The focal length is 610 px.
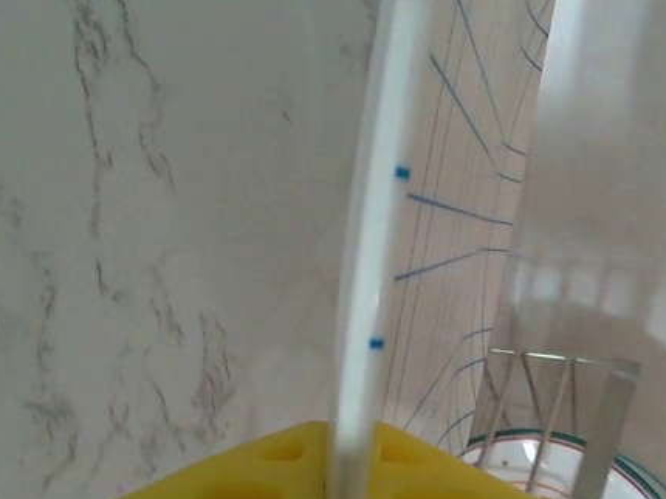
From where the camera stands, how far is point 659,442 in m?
0.541

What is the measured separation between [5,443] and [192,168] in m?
0.078

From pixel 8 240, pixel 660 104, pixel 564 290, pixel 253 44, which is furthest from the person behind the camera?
pixel 564 290

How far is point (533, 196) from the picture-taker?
47.7 centimetres

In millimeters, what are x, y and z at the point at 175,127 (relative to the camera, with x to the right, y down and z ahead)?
(-39, -30, 151)

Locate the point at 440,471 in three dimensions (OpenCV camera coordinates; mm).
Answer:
(13, 27, 74)

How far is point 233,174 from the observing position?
17.4 cm

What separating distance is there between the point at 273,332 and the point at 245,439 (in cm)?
4.0

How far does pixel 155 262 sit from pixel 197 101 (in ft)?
0.140

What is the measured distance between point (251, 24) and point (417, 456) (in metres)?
0.129

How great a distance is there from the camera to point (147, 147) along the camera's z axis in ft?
0.477

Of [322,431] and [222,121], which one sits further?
[222,121]

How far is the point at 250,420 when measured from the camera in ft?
0.696

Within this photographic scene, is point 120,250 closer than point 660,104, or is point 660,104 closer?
point 120,250

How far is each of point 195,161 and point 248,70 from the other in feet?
0.101

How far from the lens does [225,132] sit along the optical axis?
16.7 cm

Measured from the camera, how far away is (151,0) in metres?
0.136

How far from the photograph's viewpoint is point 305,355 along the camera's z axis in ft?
0.771

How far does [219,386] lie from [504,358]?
0.248 m

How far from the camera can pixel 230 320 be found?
0.619 ft

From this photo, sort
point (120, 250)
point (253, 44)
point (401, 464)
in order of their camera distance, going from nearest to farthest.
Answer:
point (401, 464), point (120, 250), point (253, 44)

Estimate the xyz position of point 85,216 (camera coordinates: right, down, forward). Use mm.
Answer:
(-55, -7, 135)

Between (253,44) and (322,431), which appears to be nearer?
(322,431)
